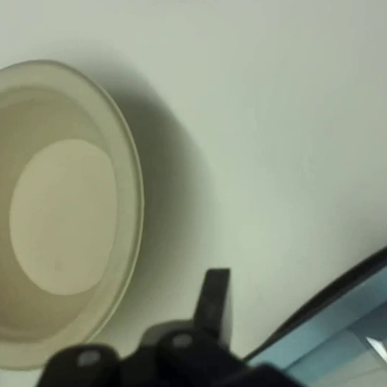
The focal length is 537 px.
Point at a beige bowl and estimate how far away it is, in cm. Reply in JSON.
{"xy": [31, 211], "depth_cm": 32.0}
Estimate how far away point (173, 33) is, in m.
0.284
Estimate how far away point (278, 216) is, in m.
0.255
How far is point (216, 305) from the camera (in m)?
0.131
